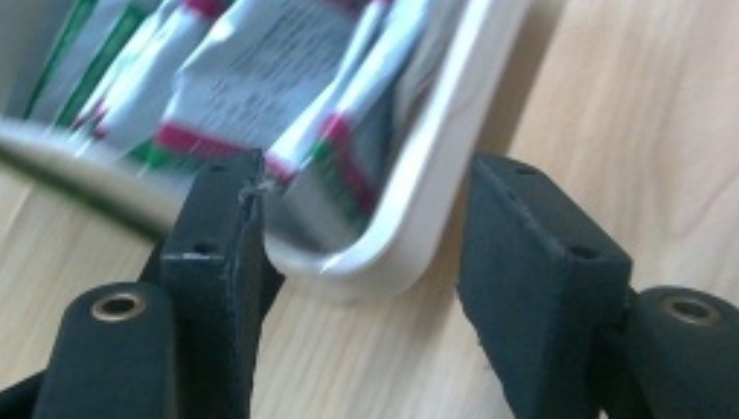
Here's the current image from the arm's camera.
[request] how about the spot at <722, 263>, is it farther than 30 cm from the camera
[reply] no
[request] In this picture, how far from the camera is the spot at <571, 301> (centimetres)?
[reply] 7.6 cm
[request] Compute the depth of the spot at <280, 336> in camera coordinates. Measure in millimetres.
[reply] 210 mm
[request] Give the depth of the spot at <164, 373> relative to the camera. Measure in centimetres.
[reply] 6.1 cm
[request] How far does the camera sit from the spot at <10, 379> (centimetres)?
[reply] 28.9 cm
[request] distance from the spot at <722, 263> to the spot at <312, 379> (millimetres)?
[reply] 114 mm
